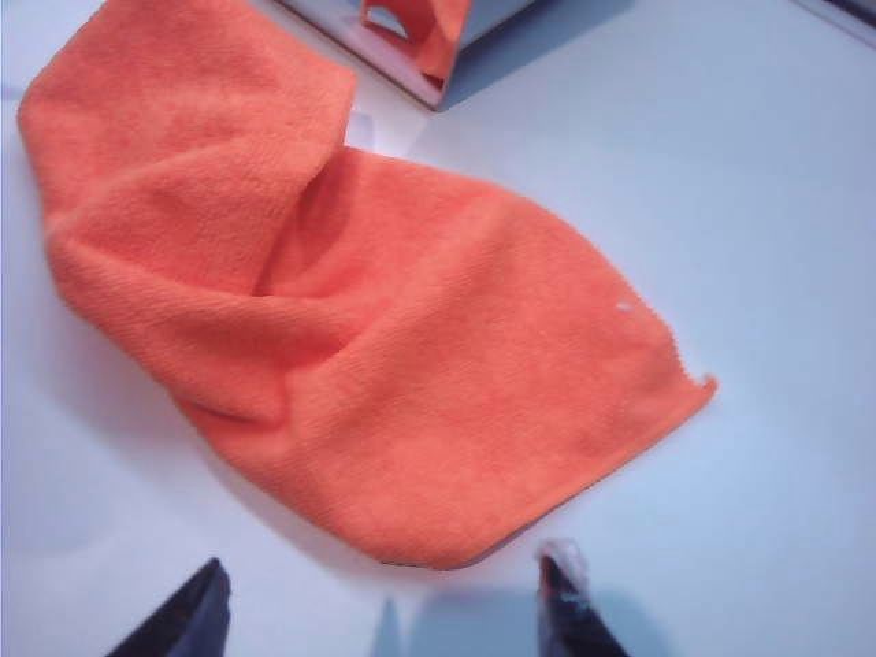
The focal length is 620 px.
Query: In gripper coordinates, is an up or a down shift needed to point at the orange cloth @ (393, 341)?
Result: You'd move down.
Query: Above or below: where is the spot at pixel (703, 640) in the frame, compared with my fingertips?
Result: The spot at pixel (703, 640) appears below the fingertips in the frame.
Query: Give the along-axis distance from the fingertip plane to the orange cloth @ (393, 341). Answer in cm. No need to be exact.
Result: 12 centimeters from the fingertips.
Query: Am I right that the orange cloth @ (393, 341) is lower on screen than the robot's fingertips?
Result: No.
